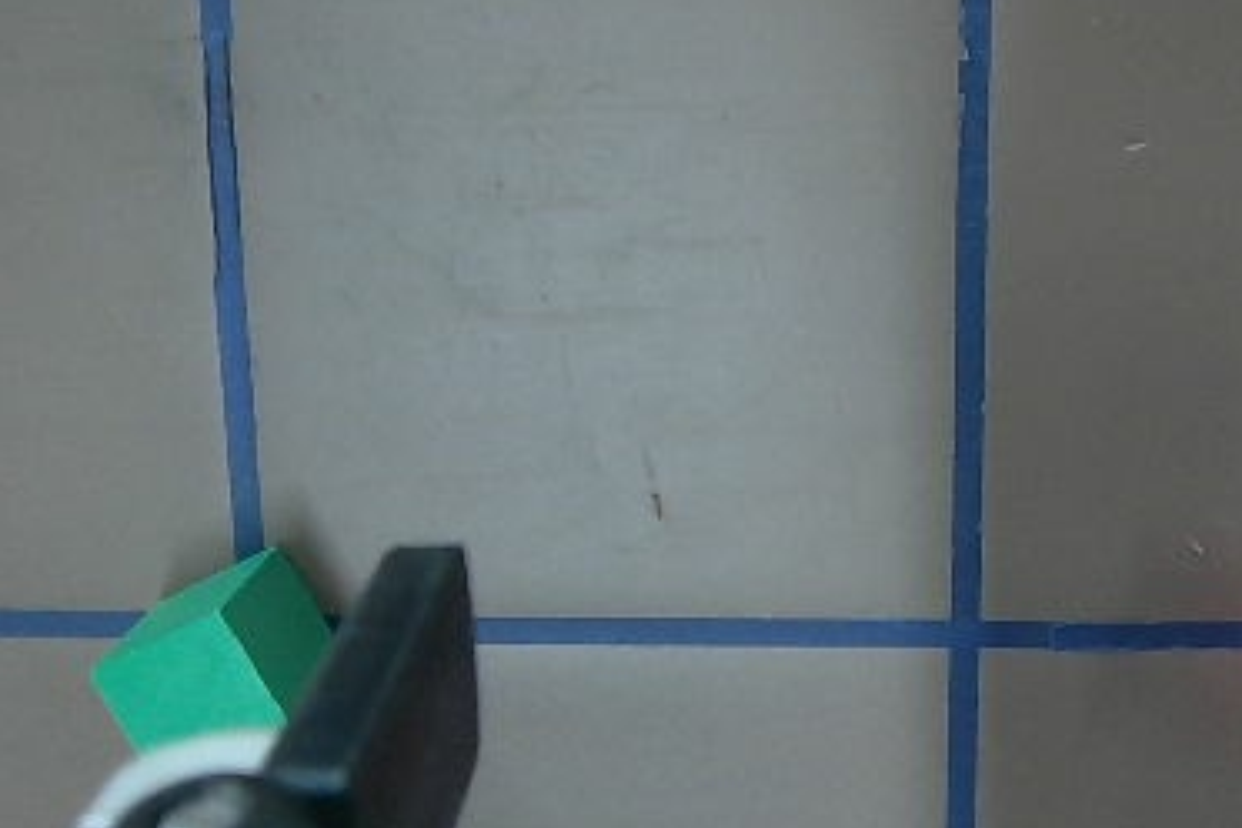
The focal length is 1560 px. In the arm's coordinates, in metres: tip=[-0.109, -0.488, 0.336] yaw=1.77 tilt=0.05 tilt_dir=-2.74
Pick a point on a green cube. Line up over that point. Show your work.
Green cube: pixel (215, 642)
Going straight down, the gripper lands at: (898, 152)
Gap right in the image: about -0.209 m
Gap up in the image: about -0.142 m
Image right, in the arm's axes = (cos(yaw), sin(yaw)) = (cos(1.77), sin(1.77)) = (-0.198, 0.980)
Image up, in the arm's axes = (-sin(yaw), cos(yaw)) = (-0.980, -0.198)
Move = gap right * image right + gap up * image up = -0.209 * (-0.198, 0.980) + (-0.142) * (-0.980, -0.198) = (0.181, -0.177) m
New position = tip + move = (-0.109, -0.488) + (0.181, -0.177) = (0.072, -0.665) m
Length of the move = sqrt(0.181^2 + (-0.177)^2) = 0.253 m
Lined up already (within 0.02 m)? 0.253 >= 0.02, so no
